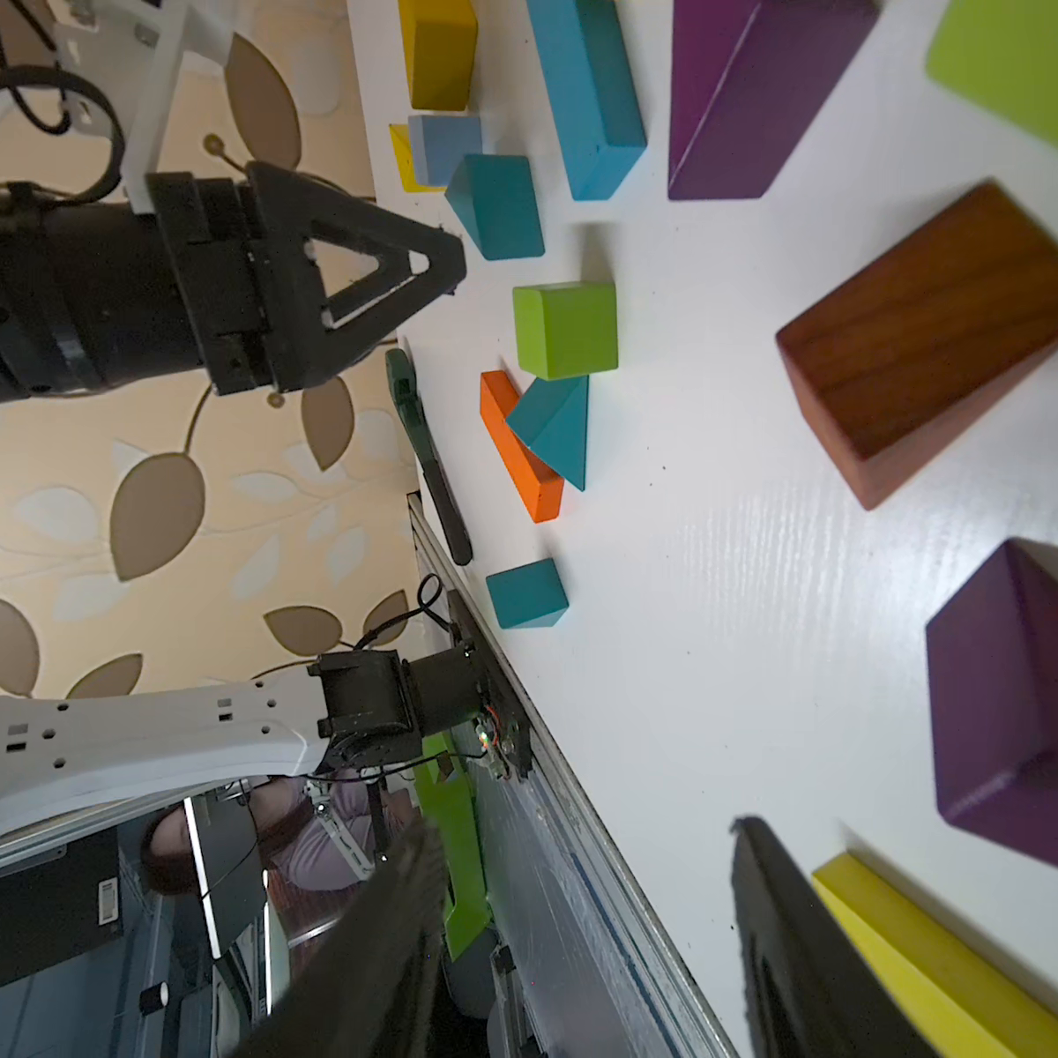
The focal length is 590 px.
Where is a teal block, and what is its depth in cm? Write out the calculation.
Pixel: (549, 416)
Endpoints: (511, 429), (587, 433)
Apparent size = √((587 - 511)² + (433 - 429)²) = 76 px
Real size ≈ 3.5 cm
Depth = focal length · real size / apparent size = 590 · 3.5 / 76 = 27.2 cm
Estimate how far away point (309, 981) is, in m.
0.063
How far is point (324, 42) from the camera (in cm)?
58.2
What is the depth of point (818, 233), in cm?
13.2
